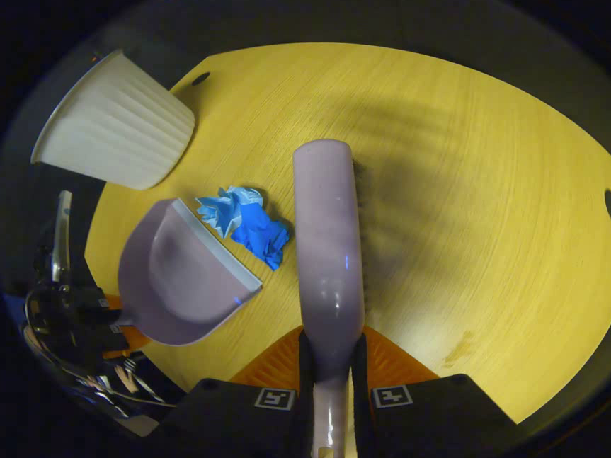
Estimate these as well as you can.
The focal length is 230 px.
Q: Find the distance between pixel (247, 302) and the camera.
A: 23.2 centimetres
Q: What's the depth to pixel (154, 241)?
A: 29.3 centimetres
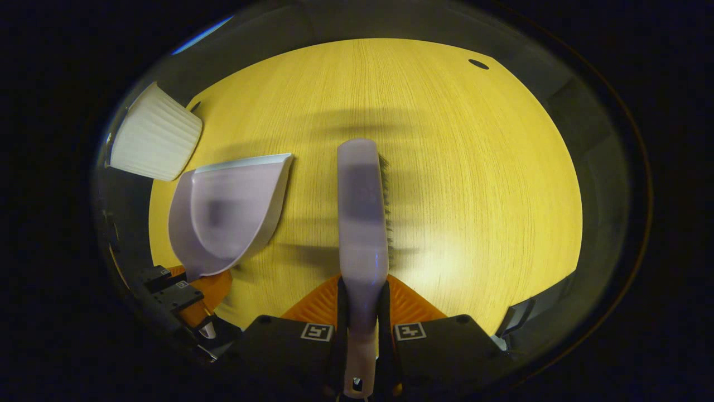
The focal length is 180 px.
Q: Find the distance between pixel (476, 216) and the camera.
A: 16.9 centimetres
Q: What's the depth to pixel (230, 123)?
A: 22.8 centimetres
